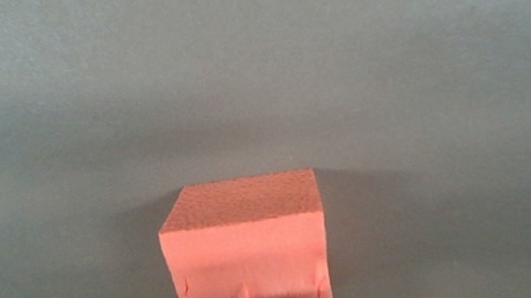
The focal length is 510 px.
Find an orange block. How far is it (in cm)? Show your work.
Location: (255, 278)
Opposite edges: (175, 288), (327, 268)
Span in the image = √((327 − 175)² + (288 − 268)²) = 153 px
Actual span ≈ 5.3 cm
Distance from the camera = focal length × actual span / span in the image = 510 × 5.3 / 153 = 17.7 cm
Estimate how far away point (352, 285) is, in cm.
24.2
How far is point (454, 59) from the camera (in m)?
0.215
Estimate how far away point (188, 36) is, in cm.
21.6
